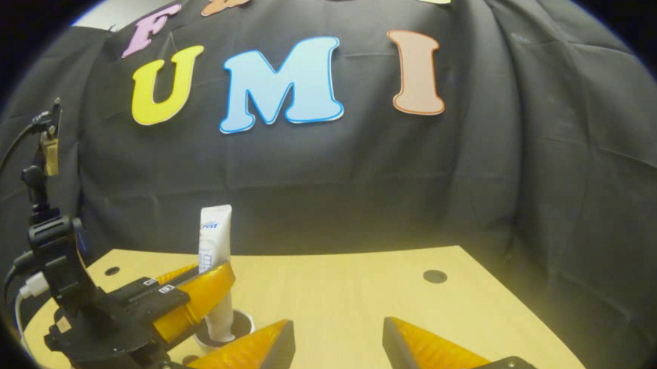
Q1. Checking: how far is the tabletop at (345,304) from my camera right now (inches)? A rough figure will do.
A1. Roughly 14 inches.

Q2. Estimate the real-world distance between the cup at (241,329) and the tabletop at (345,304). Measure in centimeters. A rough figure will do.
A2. I'd say 20 centimeters.

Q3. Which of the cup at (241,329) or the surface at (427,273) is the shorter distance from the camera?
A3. The cup at (241,329) is closer.

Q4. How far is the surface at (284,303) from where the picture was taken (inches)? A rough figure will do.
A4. I'd estimate 15 inches.

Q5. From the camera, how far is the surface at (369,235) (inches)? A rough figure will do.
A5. It's about 25 inches away.

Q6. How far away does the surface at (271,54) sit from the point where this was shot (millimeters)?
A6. It's roughly 595 millimeters from the lens.

